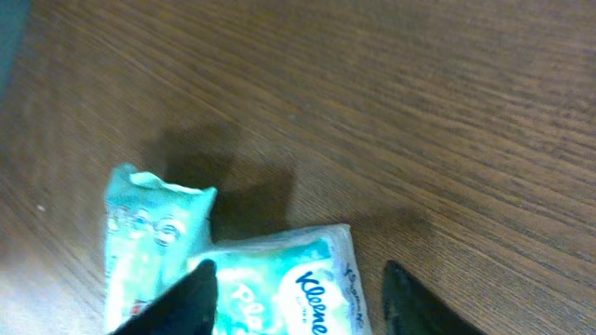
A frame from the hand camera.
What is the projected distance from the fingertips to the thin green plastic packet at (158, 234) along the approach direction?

The along-axis distance from the fingertips to the thin green plastic packet at (158, 234) works out to 2 inches.

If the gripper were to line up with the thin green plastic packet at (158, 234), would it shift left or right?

With respect to the fingers, the thin green plastic packet at (158, 234) is located on the left.

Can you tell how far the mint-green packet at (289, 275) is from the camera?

The distance from the camera to the mint-green packet at (289, 275) is 4 inches.

